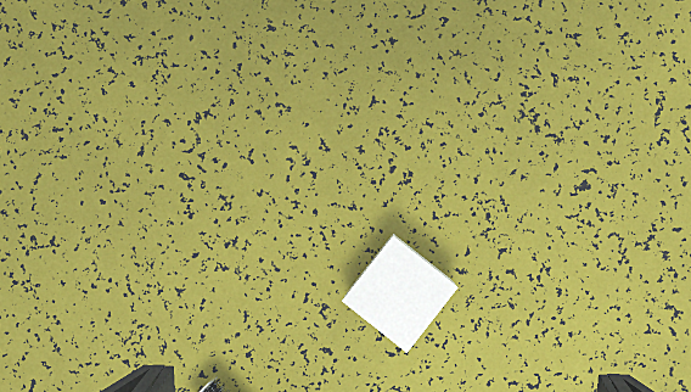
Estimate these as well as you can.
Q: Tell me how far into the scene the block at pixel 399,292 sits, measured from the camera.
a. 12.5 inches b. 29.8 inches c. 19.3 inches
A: a
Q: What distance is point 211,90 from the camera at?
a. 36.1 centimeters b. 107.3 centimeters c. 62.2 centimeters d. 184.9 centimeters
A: a
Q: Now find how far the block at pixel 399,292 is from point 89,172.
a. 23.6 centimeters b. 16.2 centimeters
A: b
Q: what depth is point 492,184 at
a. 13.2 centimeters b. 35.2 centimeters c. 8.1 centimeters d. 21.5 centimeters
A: b
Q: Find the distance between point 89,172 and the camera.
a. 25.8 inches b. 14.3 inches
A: b
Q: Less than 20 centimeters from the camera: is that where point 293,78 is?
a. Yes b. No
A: b
